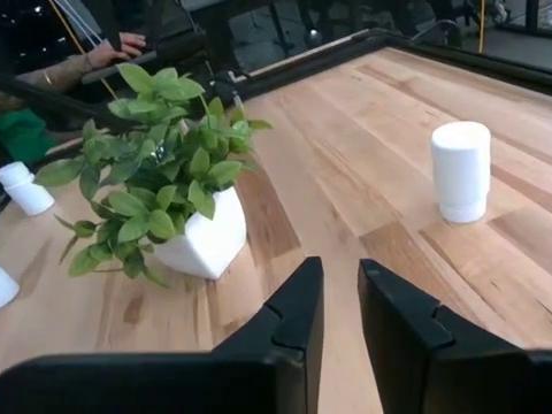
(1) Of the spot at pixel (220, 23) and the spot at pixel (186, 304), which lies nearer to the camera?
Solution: spot at pixel (186, 304)
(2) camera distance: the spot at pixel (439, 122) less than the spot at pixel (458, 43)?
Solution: yes
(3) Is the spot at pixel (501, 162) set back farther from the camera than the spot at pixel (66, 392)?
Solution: yes
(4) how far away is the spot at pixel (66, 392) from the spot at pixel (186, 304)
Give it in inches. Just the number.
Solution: 11.2
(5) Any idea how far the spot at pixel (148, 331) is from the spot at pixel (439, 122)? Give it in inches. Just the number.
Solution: 14.1
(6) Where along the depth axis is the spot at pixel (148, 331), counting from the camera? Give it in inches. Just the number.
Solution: 11.8
